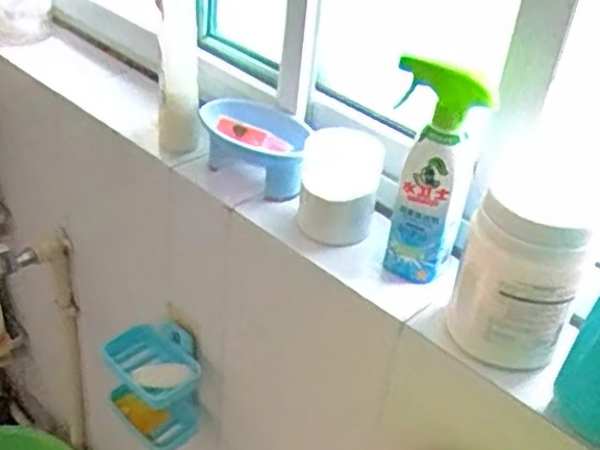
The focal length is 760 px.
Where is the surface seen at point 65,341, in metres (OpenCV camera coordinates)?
(-0.411, 0.203, 1.343)

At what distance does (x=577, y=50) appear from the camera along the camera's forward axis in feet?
2.225

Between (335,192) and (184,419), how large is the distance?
42.9 cm

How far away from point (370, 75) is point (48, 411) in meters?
0.975

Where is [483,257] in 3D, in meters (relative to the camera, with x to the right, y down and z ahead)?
(0.160, 0.028, 0.659)

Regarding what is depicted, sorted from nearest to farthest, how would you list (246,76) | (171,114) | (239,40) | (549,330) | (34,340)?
(549,330) → (171,114) → (239,40) → (246,76) → (34,340)

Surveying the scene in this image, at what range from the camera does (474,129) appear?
715mm

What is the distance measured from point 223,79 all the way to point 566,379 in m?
0.666

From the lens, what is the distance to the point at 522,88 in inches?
28.21

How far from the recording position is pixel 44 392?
1469 mm

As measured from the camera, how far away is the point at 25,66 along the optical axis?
3.934 feet

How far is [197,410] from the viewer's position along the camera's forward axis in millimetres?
1047

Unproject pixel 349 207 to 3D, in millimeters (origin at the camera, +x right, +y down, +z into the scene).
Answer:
(54, -19, 827)

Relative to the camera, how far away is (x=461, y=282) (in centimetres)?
68.7

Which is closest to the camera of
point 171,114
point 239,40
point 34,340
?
point 171,114

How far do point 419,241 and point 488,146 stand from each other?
113mm

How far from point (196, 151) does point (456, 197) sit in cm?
35.4

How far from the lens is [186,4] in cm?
87.0

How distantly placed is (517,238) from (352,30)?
37.9cm

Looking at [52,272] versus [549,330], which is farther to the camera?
[52,272]

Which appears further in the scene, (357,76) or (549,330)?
(357,76)

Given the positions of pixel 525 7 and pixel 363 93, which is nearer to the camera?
pixel 525 7

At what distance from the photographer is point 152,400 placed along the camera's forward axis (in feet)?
3.322
